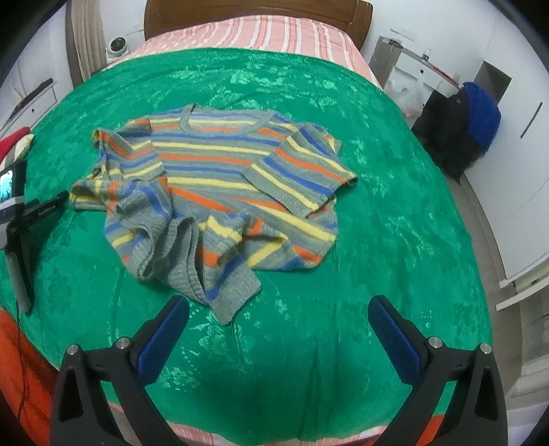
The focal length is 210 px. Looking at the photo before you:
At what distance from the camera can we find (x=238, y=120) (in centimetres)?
32.9

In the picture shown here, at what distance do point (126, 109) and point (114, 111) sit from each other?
4.3 centimetres

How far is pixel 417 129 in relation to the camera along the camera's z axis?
4.239 feet

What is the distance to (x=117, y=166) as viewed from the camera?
0.213 m

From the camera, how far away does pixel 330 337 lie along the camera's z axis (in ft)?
0.602

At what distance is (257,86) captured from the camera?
43.5 centimetres

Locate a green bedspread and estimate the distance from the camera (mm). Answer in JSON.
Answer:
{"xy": [394, 213], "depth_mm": 278}

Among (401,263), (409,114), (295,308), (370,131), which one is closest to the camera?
(295,308)

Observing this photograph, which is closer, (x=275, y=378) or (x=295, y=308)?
(x=275, y=378)

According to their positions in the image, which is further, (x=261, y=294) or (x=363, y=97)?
(x=363, y=97)

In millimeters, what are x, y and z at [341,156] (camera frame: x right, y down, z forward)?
(110, -131, 324)

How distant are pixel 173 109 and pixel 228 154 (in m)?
0.210

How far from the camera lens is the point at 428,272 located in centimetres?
23.6

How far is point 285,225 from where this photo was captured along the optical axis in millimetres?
213

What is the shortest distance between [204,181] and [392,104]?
83.2cm

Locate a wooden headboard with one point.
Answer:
(256, 10)

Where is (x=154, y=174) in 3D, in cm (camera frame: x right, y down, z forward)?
(-16.3, -8.1, 24.2)

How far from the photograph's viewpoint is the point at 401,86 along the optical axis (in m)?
1.003

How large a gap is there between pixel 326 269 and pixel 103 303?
24.5 centimetres
